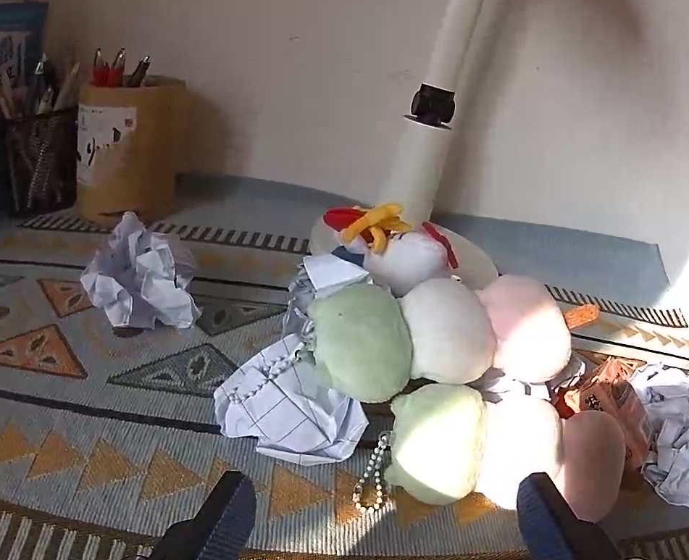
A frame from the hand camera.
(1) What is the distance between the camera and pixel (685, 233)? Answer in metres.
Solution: approximately 0.449 metres
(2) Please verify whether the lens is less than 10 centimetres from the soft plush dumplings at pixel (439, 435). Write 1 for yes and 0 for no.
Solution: 0
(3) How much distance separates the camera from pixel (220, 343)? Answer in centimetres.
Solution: approximately 23.5 centimetres
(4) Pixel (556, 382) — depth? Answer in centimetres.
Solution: approximately 19.6 centimetres
